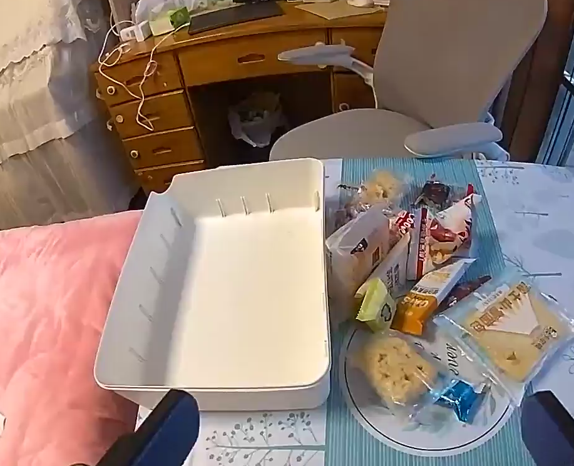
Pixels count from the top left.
> Which one is closer to the lens, the spot at pixel (438, 464) or the yellow cracker pack at pixel (509, 331), in this image? Answer in a sentence.
It's the spot at pixel (438, 464).
> Which one is closer to the lens, the grey office chair at pixel (440, 68) or the empty white bin at pixel (221, 287), in this image? Answer in a sentence.
It's the empty white bin.
> Which one is closer to the lens, the pink bed at pixel (27, 337) or the rice cracker pack at pixel (399, 371), in this image? Answer in a sentence.
It's the rice cracker pack.
> Which one is closer to the lens, the spot at pixel (132, 101) or the blue candy at pixel (459, 400), in this image? Answer in a sentence.
It's the blue candy at pixel (459, 400).
> Which one is closer to the lens, the wooden desk at pixel (233, 55) or the white plate at pixel (421, 440), in this image? Answer in a sentence.
It's the white plate.
> Which one is closer to the lens, the spot at pixel (474, 351) or the spot at pixel (292, 51), in this image? Answer in a sentence.
It's the spot at pixel (474, 351).
